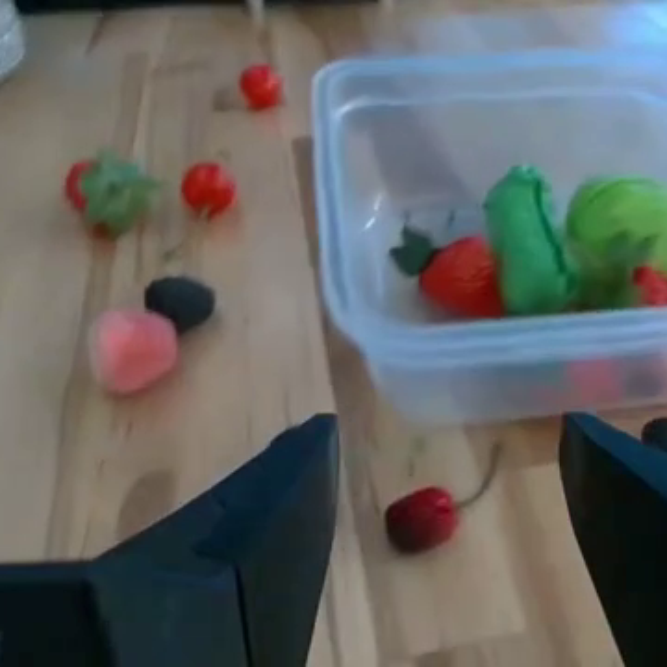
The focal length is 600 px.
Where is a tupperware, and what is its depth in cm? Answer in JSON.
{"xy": [428, 121], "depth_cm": 27.7}
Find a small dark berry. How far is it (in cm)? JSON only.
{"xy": [180, 297], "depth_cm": 23.2}
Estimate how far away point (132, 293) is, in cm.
25.8
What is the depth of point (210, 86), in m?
0.387
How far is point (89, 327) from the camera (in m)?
0.245
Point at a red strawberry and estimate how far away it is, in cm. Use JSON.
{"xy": [453, 267], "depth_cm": 23.0}
